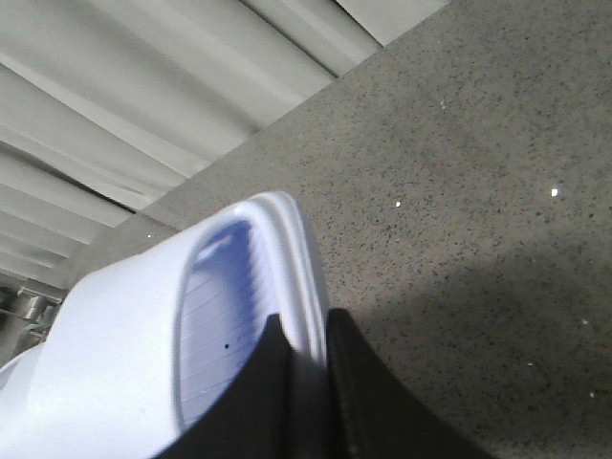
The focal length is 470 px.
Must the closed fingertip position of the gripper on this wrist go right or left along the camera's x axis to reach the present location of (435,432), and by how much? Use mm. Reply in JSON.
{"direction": "right", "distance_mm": 17}

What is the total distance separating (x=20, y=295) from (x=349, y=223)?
3.154ft

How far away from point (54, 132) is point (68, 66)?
6.49 inches

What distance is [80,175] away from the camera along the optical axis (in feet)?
3.02

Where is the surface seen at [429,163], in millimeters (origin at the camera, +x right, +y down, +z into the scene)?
(103, -48, 401)

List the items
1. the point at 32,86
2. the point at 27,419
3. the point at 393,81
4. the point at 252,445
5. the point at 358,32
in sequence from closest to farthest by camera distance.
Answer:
1. the point at 252,445
2. the point at 27,419
3. the point at 393,81
4. the point at 358,32
5. the point at 32,86

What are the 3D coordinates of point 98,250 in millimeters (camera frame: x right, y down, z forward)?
(-486, 71, 1089)

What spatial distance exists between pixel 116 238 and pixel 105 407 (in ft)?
3.20

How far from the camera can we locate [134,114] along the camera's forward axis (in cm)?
69.7

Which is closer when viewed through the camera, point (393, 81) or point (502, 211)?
point (502, 211)

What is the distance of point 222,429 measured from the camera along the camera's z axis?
0.224ft

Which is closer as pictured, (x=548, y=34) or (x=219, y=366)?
(x=219, y=366)

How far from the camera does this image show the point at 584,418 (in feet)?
0.77

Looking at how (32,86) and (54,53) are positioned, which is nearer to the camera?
(54,53)

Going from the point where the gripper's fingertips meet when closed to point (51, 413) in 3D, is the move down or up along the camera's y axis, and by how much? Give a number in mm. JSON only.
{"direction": "down", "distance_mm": 24}

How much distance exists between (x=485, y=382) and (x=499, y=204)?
12.2 cm

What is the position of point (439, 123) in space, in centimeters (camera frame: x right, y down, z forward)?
(11.5, -8.5, 41.5)

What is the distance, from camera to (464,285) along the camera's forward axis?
323 millimetres

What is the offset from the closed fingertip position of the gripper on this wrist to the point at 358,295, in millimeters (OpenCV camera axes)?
(40, 32, 276)

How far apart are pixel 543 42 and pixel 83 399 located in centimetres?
39.0

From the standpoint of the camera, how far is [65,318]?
0.15 meters

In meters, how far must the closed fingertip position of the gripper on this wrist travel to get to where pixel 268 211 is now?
0.04

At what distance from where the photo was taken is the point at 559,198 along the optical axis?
30.0cm

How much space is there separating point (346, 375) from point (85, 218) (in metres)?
1.11

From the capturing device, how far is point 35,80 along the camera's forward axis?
2.198 ft

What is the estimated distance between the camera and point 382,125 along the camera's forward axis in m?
0.48

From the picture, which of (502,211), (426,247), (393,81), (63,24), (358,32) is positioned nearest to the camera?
(502,211)
